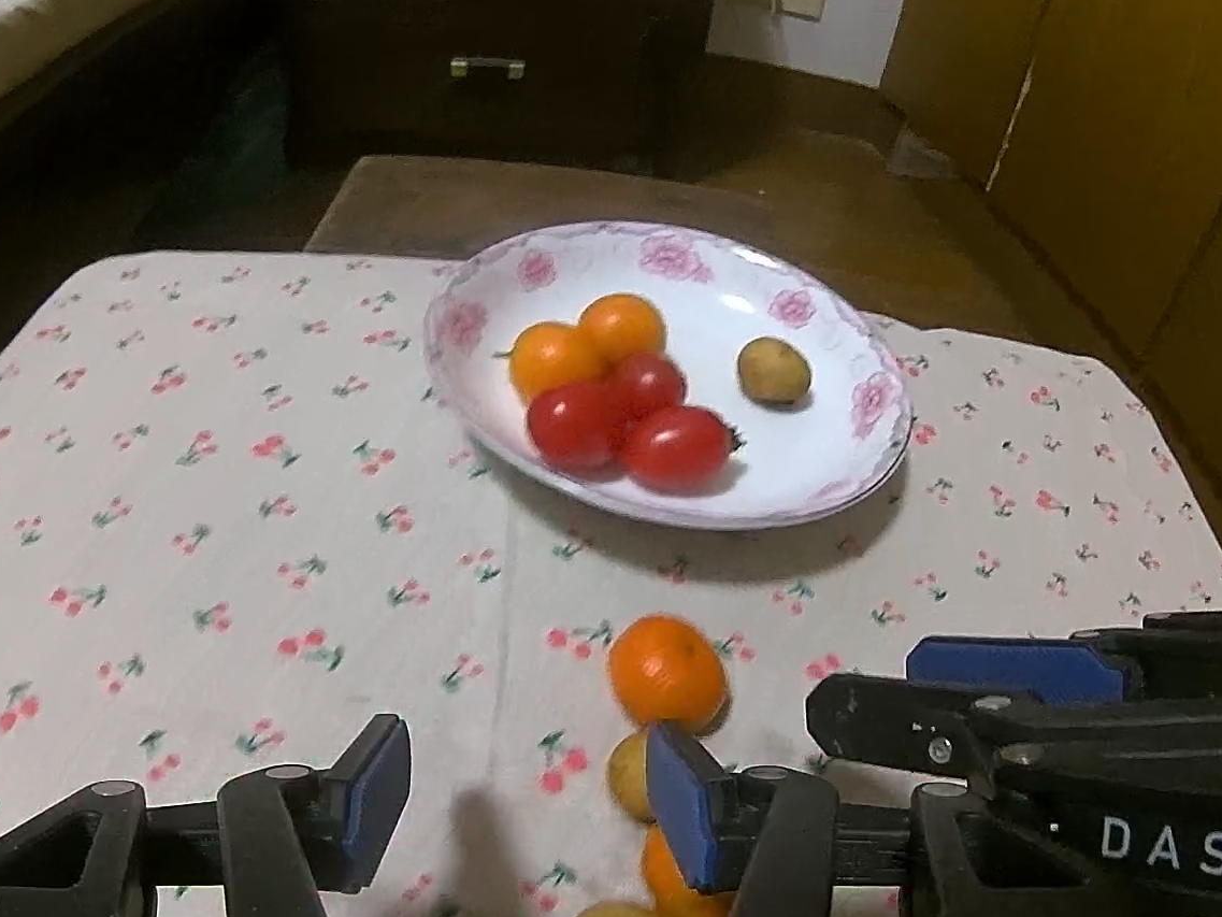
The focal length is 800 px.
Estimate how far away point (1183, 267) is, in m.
0.603
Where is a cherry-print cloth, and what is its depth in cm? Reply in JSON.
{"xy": [203, 528], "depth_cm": 25.3}
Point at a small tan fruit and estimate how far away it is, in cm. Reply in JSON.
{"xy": [771, 372], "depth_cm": 29.6}
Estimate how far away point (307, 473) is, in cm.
27.6
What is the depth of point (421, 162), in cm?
48.0
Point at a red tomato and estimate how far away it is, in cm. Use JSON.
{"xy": [675, 450], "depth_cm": 26.0}
